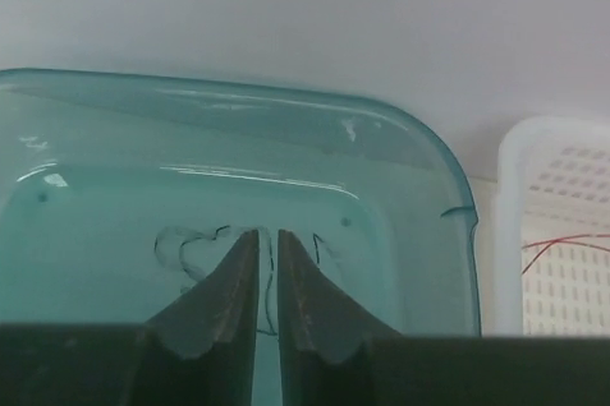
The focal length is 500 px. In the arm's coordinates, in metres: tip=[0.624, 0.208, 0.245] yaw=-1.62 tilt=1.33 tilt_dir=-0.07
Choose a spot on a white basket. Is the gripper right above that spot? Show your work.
White basket: pixel (572, 179)
Going straight down, the gripper lands at: (252, 346)
Offset right in the picture ≈ 0.234 m
Offset up in the picture ≈ 0.113 m
Picture right, in the arm's axes = (cos(yaw), sin(yaw)) = (cos(-1.62), sin(-1.62)) = (-0.049, -0.999)
Picture up, in the arm's axes = (-sin(yaw), cos(yaw)) = (0.999, -0.049)
Move = offset right * picture right + offset up * picture up = 0.234 * (-0.049, -0.999) + 0.113 * (0.999, -0.049) = (0.101, -0.239) m
New position = tip + move = (0.624, 0.208) + (0.101, -0.239) = (0.725, -0.031) m
Length of the move = sqrt(0.101^2 + (-0.239)^2) = 0.259 m
Lined up (within 0.02 m)? 0.259 >= 0.02, so no
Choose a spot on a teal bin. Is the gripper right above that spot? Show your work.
Teal bin: pixel (44, 195)
Going straight down, the gripper lands at: (252, 346)
Offset right in the picture ≈ -0.168 m
Offset up in the picture ≈ 0.113 m
Picture right, in the arm's axes = (cos(yaw), sin(yaw)) = (cos(-1.62), sin(-1.62)) = (-0.049, -0.999)
Picture up, in the arm's axes = (-sin(yaw), cos(yaw)) = (0.999, -0.049)
Move = offset right * picture right + offset up * picture up = -0.168 * (-0.049, -0.999) + 0.113 * (0.999, -0.049) = (0.121, 0.162) m
New position = tip + move = (0.624, 0.208) + (0.121, 0.162) = (0.745, 0.370) m
Length of the move = sqrt(0.121^2 + 0.162^2) = 0.202 m
Lined up (within 0.02 m)? 0.202 >= 0.02, so no
